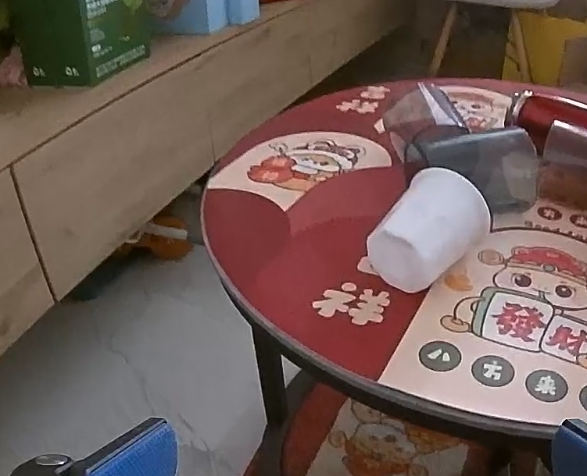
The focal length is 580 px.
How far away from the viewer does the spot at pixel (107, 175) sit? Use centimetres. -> Roughly 83 centimetres
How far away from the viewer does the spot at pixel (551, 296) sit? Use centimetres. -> Roughly 35 centimetres
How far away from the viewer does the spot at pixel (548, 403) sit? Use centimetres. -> Roughly 28 centimetres
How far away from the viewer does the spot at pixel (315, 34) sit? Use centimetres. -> Roughly 134 centimetres
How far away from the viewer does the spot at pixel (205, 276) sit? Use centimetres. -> Roughly 115 centimetres
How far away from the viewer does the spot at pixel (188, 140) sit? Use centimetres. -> Roughly 100 centimetres
